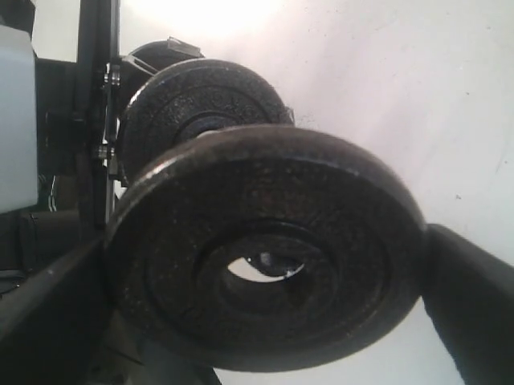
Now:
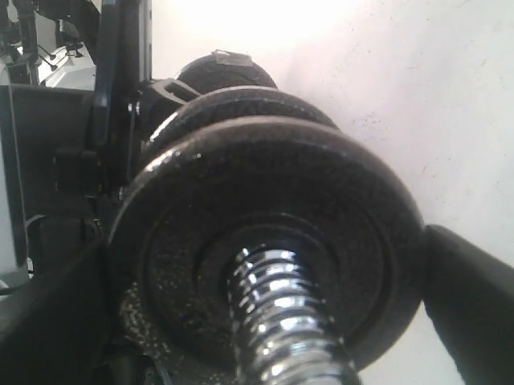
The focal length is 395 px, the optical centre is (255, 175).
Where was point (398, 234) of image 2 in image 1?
moved
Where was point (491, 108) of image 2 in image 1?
[405, 99]
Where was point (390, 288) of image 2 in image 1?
moved
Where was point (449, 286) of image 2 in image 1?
on the gripper
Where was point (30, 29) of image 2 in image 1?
out of view
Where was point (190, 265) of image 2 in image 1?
moved
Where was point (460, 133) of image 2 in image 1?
[382, 119]
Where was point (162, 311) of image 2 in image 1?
moved
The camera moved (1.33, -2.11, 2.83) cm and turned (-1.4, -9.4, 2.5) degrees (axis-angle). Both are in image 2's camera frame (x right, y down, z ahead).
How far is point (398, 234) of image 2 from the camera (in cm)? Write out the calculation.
In image 1: it moved, so can't triangulate
Depth: about 9.6 cm
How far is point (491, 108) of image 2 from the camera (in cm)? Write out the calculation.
In image 1: (405, 99)
Lens distortion: small
With the camera's turn undone = (405, 99) rotated by (1.4, 9.4, -2.5) degrees = (482, 74)
Parallax in y = 74 - 108 = -34 px
Pixels from centre = 74 - 175 = -101 px
Depth = (focal length * move down - pixels from centre * move ahead) / parallax = (395 * (-2.11) - (-101) * 2.83) / (-34) = (-833.45 - (-285.83)) / (-34) = -547.62 / (-34) = 16.1 cm
